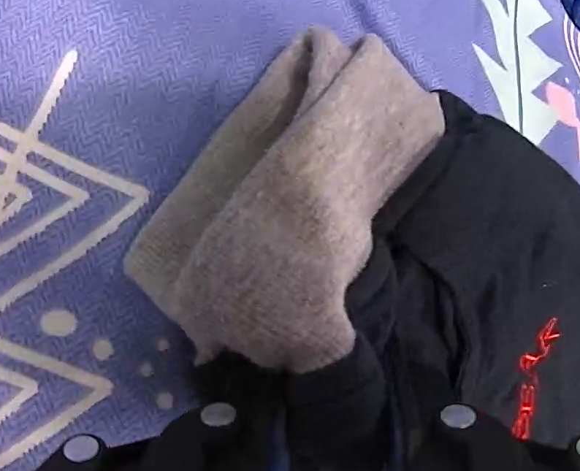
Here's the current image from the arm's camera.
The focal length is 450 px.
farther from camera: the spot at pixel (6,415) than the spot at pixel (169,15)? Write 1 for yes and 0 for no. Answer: 0
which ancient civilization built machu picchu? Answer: the inca
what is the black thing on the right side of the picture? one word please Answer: clothing
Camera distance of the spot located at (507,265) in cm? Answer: 12.4
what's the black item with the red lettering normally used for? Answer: wearing
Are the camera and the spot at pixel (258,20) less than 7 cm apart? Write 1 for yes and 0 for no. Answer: 0
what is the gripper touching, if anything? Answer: the dark fabric
